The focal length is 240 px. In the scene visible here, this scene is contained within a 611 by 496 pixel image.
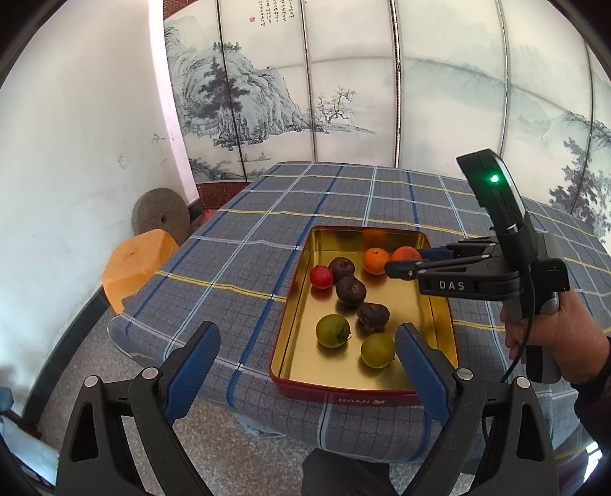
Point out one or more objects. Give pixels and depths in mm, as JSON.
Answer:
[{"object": "orange plastic stool", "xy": [139, 263], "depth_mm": 672}, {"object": "gold tin tray", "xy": [443, 317], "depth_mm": 225}, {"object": "painted folding screen", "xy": [382, 88], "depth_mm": 766}, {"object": "round millstone", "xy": [160, 218], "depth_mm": 1377}]

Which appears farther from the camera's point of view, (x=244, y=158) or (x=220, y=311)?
(x=244, y=158)

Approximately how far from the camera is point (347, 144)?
3.478 ft

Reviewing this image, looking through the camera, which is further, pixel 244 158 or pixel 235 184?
pixel 235 184

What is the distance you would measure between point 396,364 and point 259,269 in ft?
0.788

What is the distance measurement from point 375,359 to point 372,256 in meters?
0.149

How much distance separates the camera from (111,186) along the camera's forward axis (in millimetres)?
1042

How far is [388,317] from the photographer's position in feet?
0.830

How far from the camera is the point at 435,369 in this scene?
7.2 centimetres

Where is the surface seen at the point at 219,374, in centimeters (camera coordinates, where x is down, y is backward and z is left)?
(13.2, -23.0, 9.8)

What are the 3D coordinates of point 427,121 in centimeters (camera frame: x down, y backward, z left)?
(-57.1, -76.6, -50.4)

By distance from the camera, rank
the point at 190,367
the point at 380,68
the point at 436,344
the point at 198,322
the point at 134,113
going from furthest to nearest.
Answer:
1. the point at 134,113
2. the point at 380,68
3. the point at 198,322
4. the point at 436,344
5. the point at 190,367

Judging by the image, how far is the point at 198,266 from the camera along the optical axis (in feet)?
1.250

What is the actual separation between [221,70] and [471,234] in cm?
148.7

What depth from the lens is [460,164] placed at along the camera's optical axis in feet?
0.416

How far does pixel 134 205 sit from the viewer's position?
1247 mm

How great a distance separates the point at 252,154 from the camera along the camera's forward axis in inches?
53.27

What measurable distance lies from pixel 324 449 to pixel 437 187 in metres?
0.641
